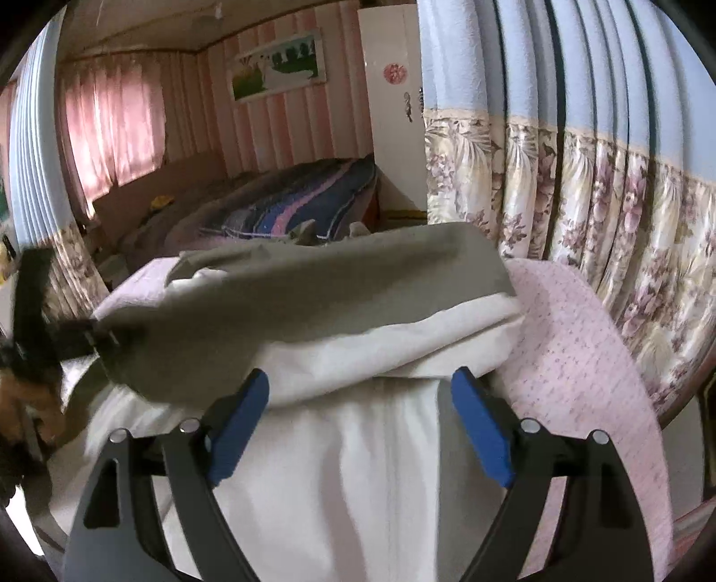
* **closer to viewer the bed at (286, 210) vs the surface at (527, 253):** The surface at (527, 253)
* **lens-to-surface at (259, 106) distance:** 2.64 m
* **depth excess of the surface at (273, 88) over the surface at (377, 397):** 2.25 m
* **camera proximity the surface at (539, 218) vs the surface at (285, 103):** The surface at (539, 218)
* **depth of the surface at (250, 98):** 2.58 m
* **Euclidean the bed at (286, 210)–the surface at (377, 397):** 1.38 m
